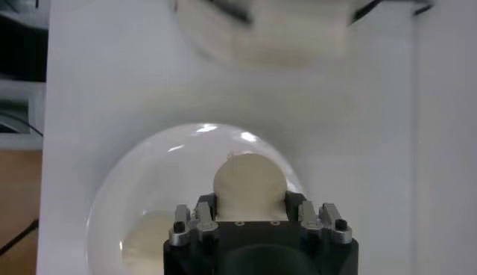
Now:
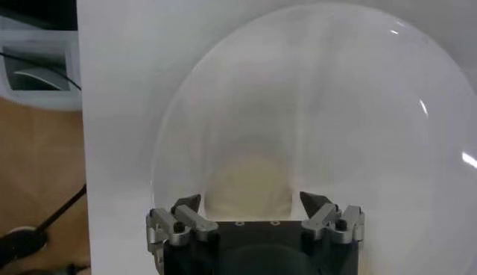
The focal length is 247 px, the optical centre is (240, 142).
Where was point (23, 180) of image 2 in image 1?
out of view
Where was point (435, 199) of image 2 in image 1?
hidden
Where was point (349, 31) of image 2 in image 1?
[221, 136]
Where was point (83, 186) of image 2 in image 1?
[34, 221]
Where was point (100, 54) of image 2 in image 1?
[60, 144]
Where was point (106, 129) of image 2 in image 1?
[59, 194]
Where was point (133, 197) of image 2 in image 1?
[75, 241]
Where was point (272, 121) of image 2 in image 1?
[174, 189]
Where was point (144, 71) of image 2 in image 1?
[90, 156]
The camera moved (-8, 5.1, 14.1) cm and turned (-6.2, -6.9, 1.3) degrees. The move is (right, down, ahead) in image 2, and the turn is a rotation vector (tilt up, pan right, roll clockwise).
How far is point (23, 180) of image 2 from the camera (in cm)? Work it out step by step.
In image 1: out of view, so can't triangulate
Estimated depth ≈ 93.2 cm
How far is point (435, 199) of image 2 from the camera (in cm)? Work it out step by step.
In image 1: hidden, so can't triangulate
Estimated depth ≈ 24.5 cm
